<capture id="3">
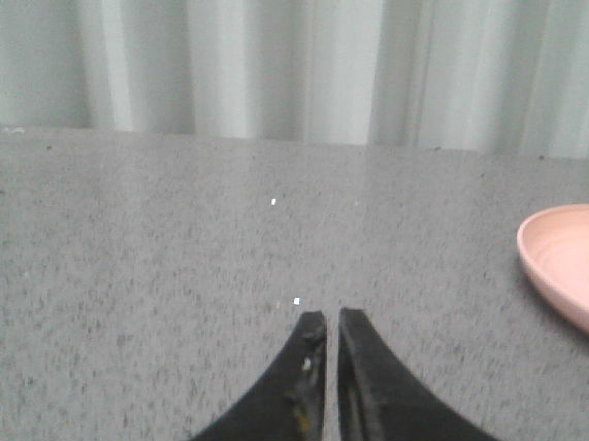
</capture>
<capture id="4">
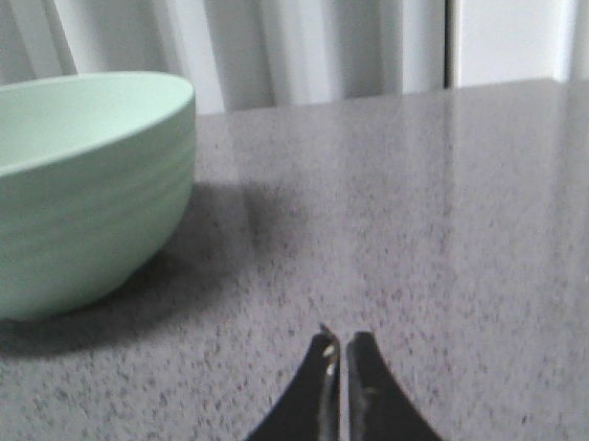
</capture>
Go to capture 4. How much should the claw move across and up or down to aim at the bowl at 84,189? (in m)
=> left: 0.105 m, up: 0.011 m
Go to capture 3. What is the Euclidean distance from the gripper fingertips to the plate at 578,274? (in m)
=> ~0.292 m
